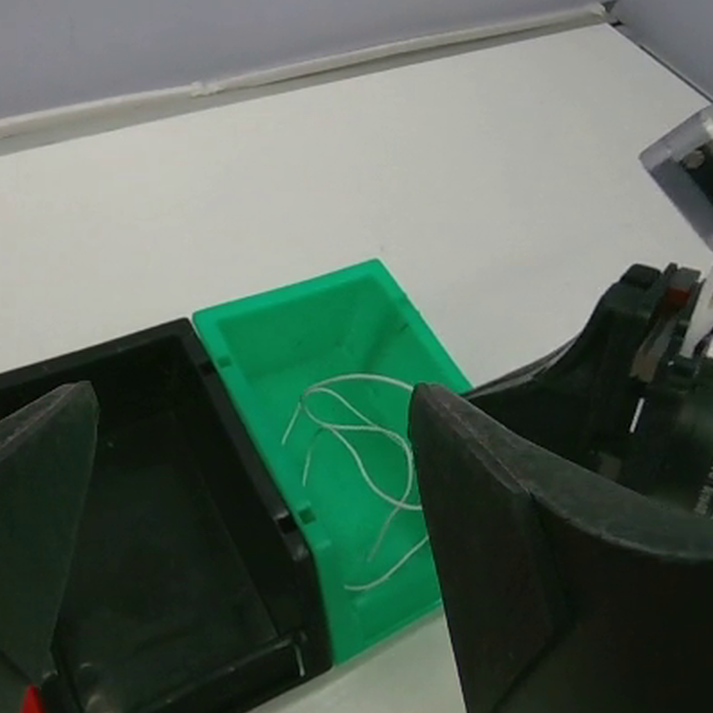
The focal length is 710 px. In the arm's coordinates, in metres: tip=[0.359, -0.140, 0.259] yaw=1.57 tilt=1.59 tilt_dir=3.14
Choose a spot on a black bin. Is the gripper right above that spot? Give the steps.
Black bin: pixel (193, 622)
Spot straight below the gripper: (206, 678)
Offset right in the image ≈ -0.008 m
Offset up in the image ≈ 0.026 m
Image right, in the arm's axes = (cos(yaw), sin(yaw)) = (cos(1.57), sin(1.57)) = (0.001, 1.000)
Image up, in the arm's axes = (-sin(yaw), cos(yaw)) = (-1.000, 0.001)
Move = offset right × image right + offset up × image up = -0.008 × (0.001, 1.000) + 0.026 × (-1.000, 0.001) = (-0.026, -0.008) m
New position = tip + move = (0.359, -0.140) + (-0.026, -0.008) = (0.333, -0.148) m
Length of the move = √((-0.026)² + (-0.008)²) = 0.027 m
Lined up (within 0.02 m)? 0.027 ≥ 0.02, so no
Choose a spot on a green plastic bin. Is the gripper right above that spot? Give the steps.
Green plastic bin: pixel (343, 322)
Spot straight below the gripper: (206, 678)
Offset right in the image ≈ 0.072 m
Offset up in the image ≈ 0.193 m
Image right, in the arm's axes = (cos(yaw), sin(yaw)) = (cos(1.57), sin(1.57)) = (0.001, 1.000)
Image up, in the arm's axes = (-sin(yaw), cos(yaw)) = (-1.000, 0.001)
Move = offset right × image right + offset up × image up = 0.072 × (0.001, 1.000) + 0.193 × (-1.000, 0.001) = (-0.193, 0.072) m
New position = tip + move = (0.359, -0.140) + (-0.193, 0.072) = (0.166, -0.068) m
Length of the move = √((-0.193)² + 0.072²) = 0.206 m
Lined up (within 0.02 m)? 0.206 ≥ 0.02, so no
